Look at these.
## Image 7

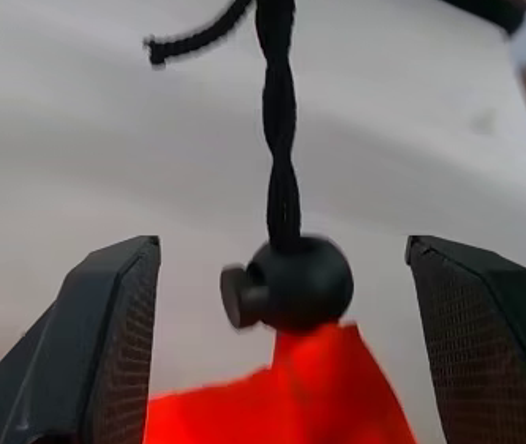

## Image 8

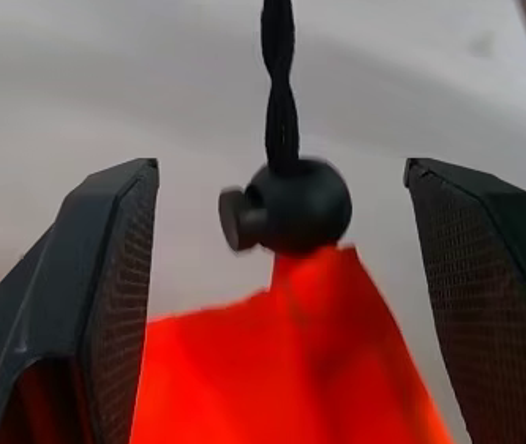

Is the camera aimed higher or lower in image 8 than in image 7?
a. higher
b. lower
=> b. lower
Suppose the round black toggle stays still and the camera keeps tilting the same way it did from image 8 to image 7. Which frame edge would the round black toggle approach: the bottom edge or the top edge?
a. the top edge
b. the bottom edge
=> b. the bottom edge
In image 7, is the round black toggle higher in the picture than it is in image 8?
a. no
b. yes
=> a. no
